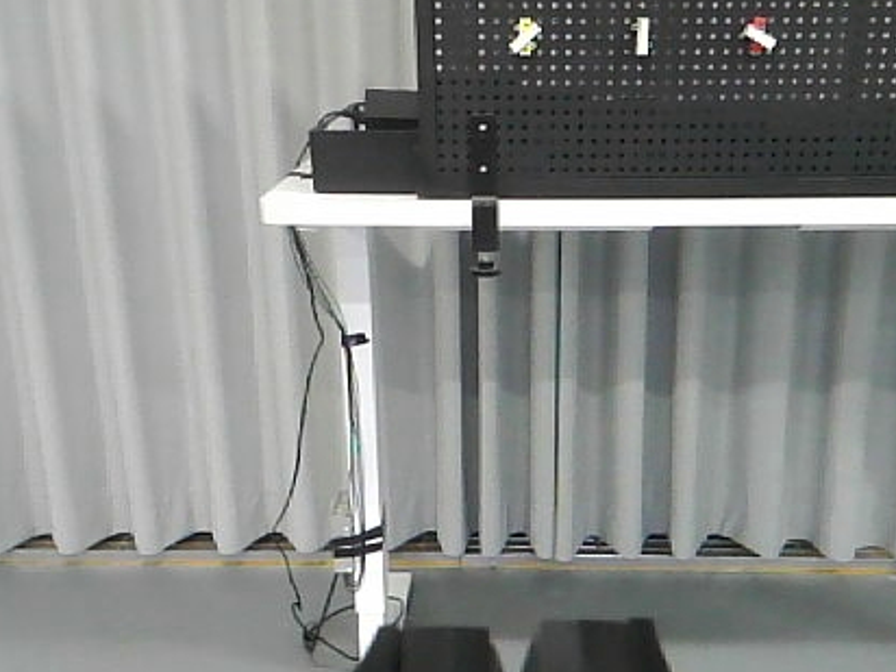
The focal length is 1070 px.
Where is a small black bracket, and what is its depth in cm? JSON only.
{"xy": [481, 122], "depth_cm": 120.3}
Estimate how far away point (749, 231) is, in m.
1.93
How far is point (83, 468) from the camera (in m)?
2.12
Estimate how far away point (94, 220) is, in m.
1.93
